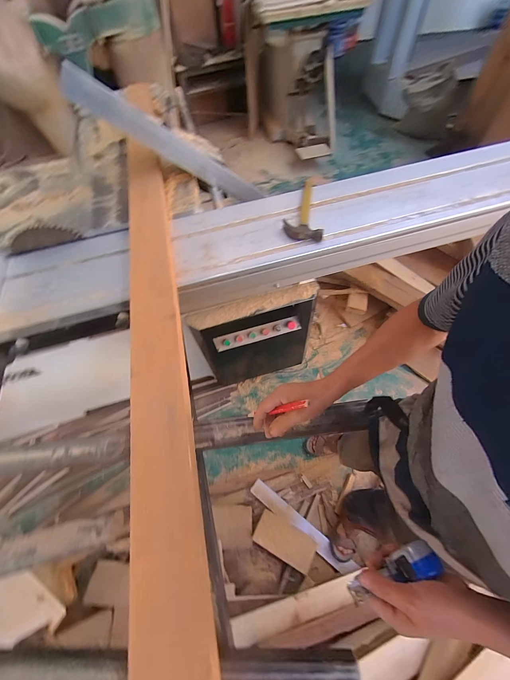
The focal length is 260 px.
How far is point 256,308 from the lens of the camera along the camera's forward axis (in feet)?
3.145

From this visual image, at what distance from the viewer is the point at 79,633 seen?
96.1 centimetres

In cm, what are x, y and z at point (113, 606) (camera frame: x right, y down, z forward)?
(-54.6, 102.7, 101.6)

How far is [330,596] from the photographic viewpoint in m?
0.916

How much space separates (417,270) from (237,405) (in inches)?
48.93

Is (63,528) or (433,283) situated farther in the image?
(433,283)

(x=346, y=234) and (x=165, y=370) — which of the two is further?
(x=346, y=234)

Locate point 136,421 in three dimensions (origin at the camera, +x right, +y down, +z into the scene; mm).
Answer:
(-246, 168, 547)

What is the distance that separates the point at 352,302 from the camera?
5.113 feet

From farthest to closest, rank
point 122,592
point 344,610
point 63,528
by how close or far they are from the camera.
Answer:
point 122,592, point 344,610, point 63,528

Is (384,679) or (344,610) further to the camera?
(344,610)

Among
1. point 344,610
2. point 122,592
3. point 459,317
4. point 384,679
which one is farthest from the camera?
point 122,592

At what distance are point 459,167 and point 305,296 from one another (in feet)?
2.567

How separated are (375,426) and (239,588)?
911 mm

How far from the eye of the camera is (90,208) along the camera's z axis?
1022 millimetres

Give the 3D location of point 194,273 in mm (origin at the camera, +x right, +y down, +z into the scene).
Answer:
(-187, -207, 816)

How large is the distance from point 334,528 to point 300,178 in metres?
2.722

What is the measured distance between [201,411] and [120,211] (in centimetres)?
99.1

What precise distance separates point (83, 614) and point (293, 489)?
935mm

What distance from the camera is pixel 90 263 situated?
858mm

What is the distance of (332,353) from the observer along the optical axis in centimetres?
157.6

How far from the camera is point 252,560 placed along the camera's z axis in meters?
1.079

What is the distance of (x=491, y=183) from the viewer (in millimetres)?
956
